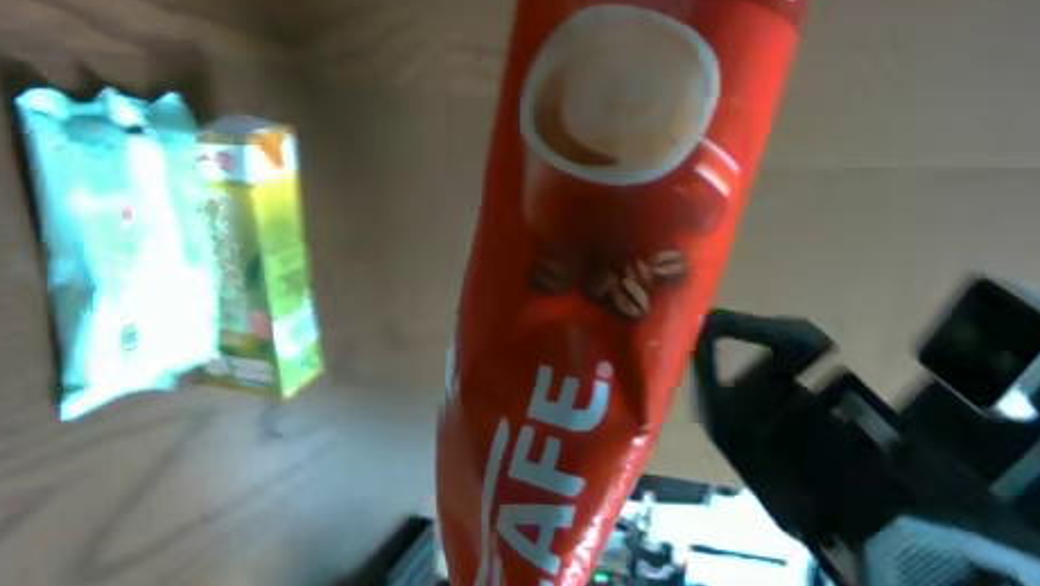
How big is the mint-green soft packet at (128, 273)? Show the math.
Physical size ~ 12.9 cm
Edges: (103, 90), (145, 391)
Apparent size = sqrt((145 - 103)**2 + (391 - 90)**2) = 304 px
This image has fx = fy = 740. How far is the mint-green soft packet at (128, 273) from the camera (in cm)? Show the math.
Depth = focal length * physical size / apparent size = 740 * 12.9 / 304 = 31.4 cm
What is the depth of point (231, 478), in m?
0.43
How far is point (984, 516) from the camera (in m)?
0.23
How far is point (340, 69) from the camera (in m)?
0.49
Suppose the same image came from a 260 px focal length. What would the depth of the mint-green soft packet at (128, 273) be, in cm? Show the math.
Depth = focal length * physical size / apparent size = 260 * 12.9 / 304 = 11.0 cm
